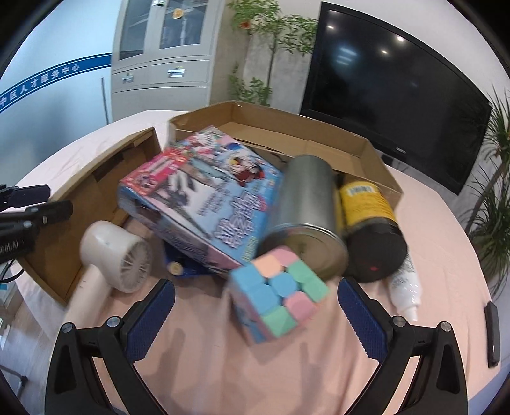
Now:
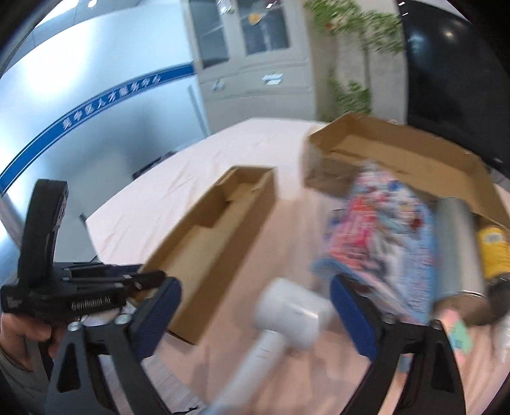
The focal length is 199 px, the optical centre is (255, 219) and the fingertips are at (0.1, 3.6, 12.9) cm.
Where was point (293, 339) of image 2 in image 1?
[102, 270]
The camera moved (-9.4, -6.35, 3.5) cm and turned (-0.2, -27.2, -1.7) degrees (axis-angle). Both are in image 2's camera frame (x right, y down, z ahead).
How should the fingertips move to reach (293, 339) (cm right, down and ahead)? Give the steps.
Match in image 1: (102, 270)
Lens distortion: too large to triangulate
Depth by eye ≈ 16.1 cm
Right of the camera ≈ 3.5 cm
Down from the camera ≈ 11.4 cm
From the fingertips = (right, down, depth) − fingertips = (3.5, 11.4, 16.1) − (0.1, 3.6, 12.9) = (3.4, 7.8, 3.2) cm
Would closing now pinch that exact spot? no
